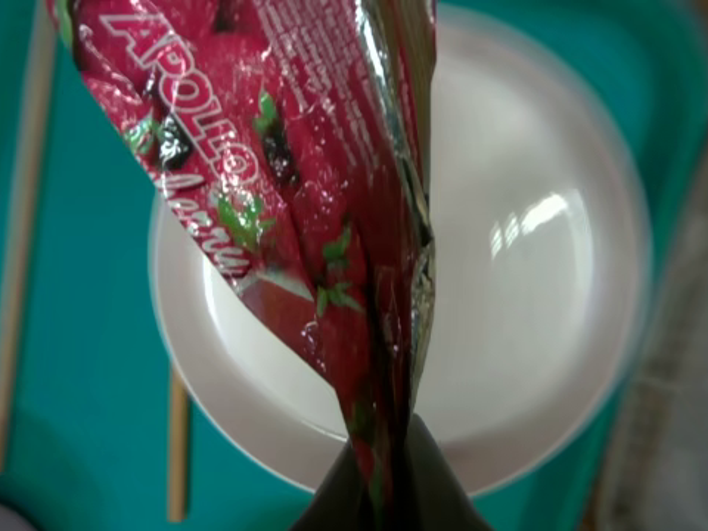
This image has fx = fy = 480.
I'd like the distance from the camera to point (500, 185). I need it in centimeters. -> ~16.6 centimeters
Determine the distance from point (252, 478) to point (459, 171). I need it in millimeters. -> ~149 millimeters
